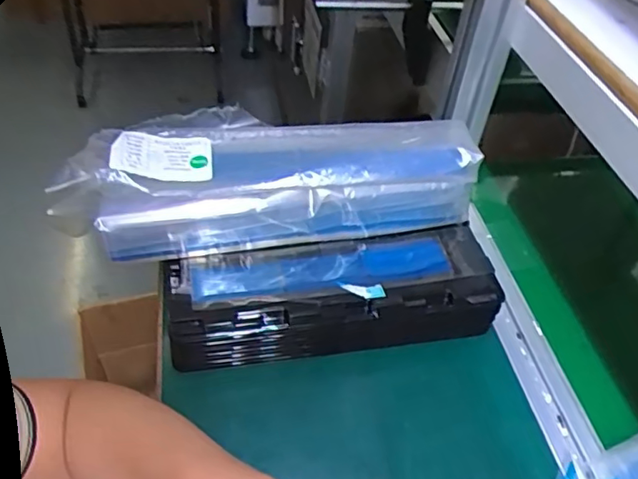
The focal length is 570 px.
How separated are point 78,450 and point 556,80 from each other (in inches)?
19.48

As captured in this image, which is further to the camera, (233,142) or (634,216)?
(634,216)

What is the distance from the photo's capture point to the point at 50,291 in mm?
1379

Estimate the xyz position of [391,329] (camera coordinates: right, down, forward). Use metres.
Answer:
(0.060, 0.075, 0.476)

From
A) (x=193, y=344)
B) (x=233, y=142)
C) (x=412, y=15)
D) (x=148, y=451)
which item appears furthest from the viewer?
(x=412, y=15)

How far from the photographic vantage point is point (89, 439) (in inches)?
15.48

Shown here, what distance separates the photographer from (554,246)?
2.723 feet

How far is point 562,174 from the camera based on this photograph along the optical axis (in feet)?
2.476

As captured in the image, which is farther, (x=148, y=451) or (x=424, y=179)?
(x=424, y=179)

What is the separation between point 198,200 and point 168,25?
162.1cm

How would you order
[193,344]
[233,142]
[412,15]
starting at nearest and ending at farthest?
[193,344], [233,142], [412,15]

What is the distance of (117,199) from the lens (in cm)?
43.7

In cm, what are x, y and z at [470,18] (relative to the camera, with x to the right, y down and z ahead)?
(13.8, -20.2, 52.0)

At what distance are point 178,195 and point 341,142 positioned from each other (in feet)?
0.484

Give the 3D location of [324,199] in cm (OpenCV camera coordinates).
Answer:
(0.5, -3.3, 47.2)

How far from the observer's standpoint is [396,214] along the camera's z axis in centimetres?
49.8

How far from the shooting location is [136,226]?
44.1 cm

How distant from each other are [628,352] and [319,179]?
2.175ft

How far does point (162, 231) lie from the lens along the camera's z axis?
0.450 m

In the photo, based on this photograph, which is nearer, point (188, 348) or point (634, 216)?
point (188, 348)

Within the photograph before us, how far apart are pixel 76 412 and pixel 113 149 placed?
20.0 centimetres

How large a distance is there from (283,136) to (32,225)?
106.0 cm

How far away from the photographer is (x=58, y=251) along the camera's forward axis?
1.347 metres
